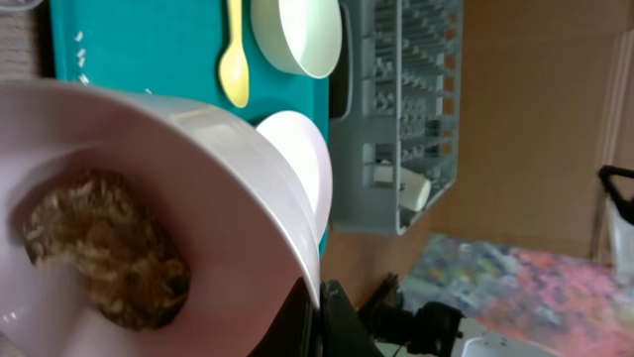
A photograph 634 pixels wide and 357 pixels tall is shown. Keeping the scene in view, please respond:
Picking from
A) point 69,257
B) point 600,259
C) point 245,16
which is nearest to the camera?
point 69,257

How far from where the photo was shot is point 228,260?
0.14m

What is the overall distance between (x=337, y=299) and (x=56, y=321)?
0.369 feet

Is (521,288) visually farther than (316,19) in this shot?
Yes

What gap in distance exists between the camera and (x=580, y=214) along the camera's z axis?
894 millimetres

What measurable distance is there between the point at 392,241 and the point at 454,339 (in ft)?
0.88

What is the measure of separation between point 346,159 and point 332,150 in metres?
0.03

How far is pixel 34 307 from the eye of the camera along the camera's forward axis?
0.376ft

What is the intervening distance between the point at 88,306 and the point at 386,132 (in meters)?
0.37

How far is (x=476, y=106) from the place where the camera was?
3.167 feet

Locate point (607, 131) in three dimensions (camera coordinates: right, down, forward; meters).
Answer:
(0.755, -0.125, 0.828)

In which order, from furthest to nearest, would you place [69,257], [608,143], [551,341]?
[551,341] > [608,143] > [69,257]

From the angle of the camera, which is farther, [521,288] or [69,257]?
[521,288]

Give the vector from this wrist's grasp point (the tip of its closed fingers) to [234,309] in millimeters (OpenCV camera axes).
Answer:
(-35, 23, 44)

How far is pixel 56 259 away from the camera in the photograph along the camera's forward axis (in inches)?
4.73

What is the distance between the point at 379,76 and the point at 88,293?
15.42 inches

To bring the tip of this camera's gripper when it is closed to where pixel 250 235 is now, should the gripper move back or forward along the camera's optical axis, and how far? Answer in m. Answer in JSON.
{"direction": "forward", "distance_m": 0.034}

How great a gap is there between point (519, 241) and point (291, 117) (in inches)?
36.78

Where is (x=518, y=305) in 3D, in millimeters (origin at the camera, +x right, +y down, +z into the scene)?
(637, 401, 1011)

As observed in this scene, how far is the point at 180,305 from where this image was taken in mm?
141

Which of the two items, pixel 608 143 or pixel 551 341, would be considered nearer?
pixel 608 143

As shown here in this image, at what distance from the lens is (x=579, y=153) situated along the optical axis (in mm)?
866

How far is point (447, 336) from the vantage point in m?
0.52

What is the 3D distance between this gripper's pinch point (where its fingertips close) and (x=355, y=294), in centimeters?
52.4

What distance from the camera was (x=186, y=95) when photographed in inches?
10.26

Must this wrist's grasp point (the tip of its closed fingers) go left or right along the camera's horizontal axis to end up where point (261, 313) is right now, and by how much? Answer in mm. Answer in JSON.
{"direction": "left", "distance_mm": 23}

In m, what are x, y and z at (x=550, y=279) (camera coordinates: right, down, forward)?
(0.700, 0.300, 0.958)
